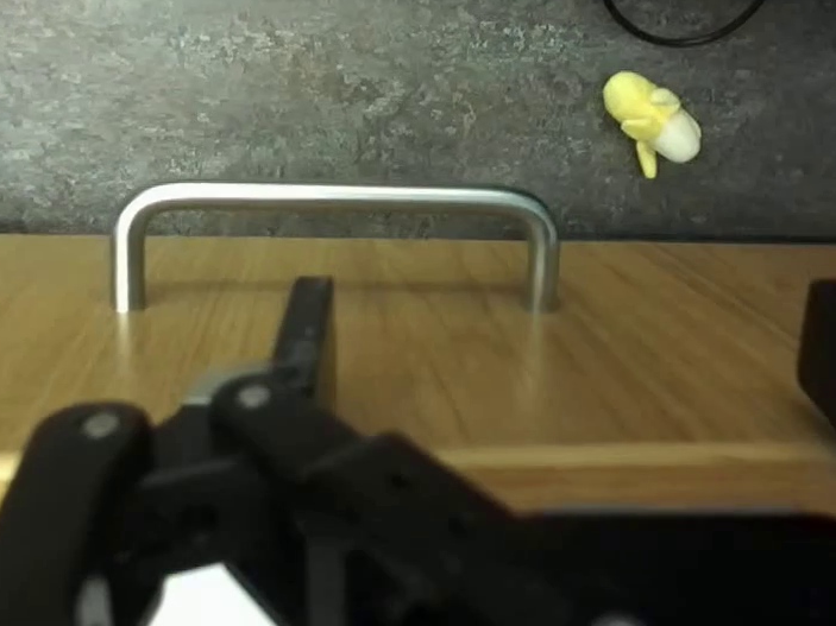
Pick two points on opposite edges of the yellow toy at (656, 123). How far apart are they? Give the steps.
Physical size: about 11.4 cm
Opposite edges: (625, 71), (678, 161)
Size in the image = sqrt((678 - 625)^2 + (161 - 71)^2) = 104 px
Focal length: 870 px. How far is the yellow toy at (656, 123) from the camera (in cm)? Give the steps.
Depth = focal length * physical size / size in the image = 870 * 11.4 / 104 = 95.4 cm
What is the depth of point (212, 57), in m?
0.91
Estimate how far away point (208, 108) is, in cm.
91.8
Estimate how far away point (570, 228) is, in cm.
98.6
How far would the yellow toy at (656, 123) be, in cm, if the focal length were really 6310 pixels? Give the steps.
Depth = focal length * physical size / size in the image = 6310 * 11.4 / 104 = 691.7 cm
